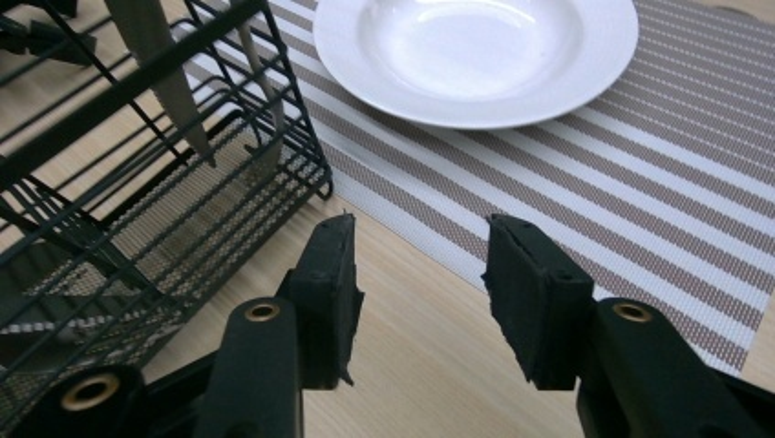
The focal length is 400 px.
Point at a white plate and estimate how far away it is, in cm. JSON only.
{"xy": [467, 64], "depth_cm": 28.0}
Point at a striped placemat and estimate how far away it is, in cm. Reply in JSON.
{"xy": [638, 177], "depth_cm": 23.2}
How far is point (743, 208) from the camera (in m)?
0.22
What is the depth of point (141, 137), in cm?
27.6
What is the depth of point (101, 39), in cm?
33.9
